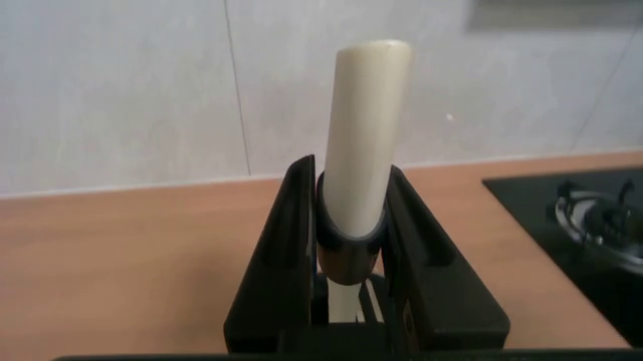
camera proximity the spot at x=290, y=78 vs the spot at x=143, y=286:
spot at x=143, y=286
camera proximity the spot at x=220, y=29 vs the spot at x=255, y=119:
spot at x=220, y=29
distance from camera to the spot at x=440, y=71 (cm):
64.8
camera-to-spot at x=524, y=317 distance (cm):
46.8
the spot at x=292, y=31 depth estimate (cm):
55.8
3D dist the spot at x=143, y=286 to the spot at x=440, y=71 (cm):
65.0
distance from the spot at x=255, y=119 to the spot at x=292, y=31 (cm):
18.4
